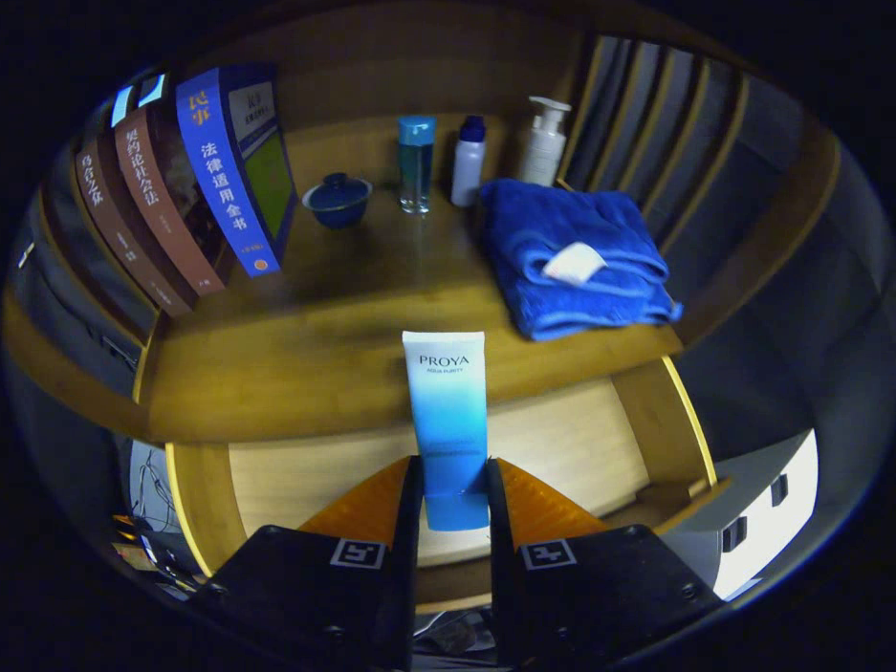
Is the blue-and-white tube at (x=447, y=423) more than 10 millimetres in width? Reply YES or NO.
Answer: YES.
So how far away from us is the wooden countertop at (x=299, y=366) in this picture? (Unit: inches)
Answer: The camera is 8.9 inches from the wooden countertop at (x=299, y=366).
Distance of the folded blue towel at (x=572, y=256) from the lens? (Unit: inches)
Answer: Depth: 8.7 inches.
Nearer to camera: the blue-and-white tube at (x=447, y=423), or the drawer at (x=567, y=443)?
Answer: I'd say the blue-and-white tube.
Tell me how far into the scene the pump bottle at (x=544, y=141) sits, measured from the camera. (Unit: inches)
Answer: 10.8 inches or so.
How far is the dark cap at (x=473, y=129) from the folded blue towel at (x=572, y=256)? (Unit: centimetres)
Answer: Approximately 19.7 centimetres.
